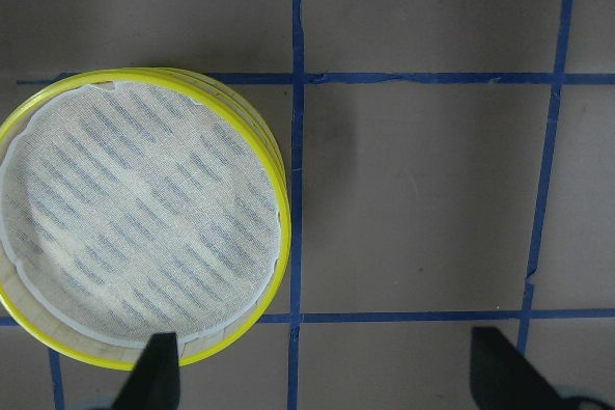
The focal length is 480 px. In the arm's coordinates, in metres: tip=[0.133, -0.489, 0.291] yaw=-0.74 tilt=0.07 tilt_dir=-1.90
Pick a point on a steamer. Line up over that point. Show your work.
Steamer: pixel (132, 260)
Going straight down, the gripper lands at: (290, 175)
Offset right in the image: about -0.126 m
Offset up in the image: about -0.047 m
Image right, in the arm's axes = (cos(yaw), sin(yaw)) = (cos(-0.74), sin(-0.74)) = (0.738, -0.674)
Image up, in the arm's axes = (-sin(yaw), cos(yaw)) = (0.674, 0.738)
Move = offset right * image right + offset up * image up = -0.126 * (0.738, -0.674) + (-0.047) * (0.674, 0.738) = (-0.125, 0.050) m
Goal = tip + move = (0.133, -0.489) + (-0.125, 0.050) = (0.008, -0.439) m
Distance to move = sqrt((-0.125)^2 + 0.050^2) = 0.135 m
Lined up before the move (within 0.02 m)? 0.135 >= 0.02, so no
